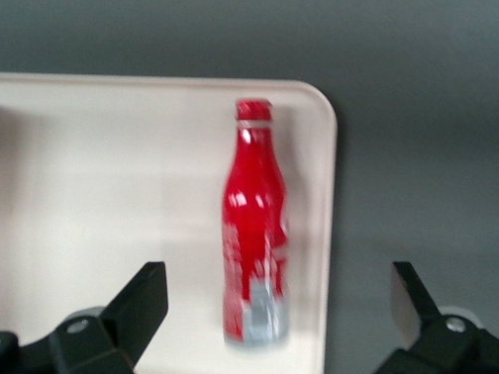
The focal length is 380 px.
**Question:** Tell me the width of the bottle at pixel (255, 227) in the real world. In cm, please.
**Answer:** 4.8 centimetres

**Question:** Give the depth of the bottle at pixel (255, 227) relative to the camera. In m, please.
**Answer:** 0.287 metres

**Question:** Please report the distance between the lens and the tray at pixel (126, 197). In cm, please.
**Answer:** 35.1 centimetres

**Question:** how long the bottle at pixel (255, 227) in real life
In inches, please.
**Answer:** 7.4 inches

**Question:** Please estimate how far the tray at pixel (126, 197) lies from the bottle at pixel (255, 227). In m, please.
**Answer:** 0.143 metres

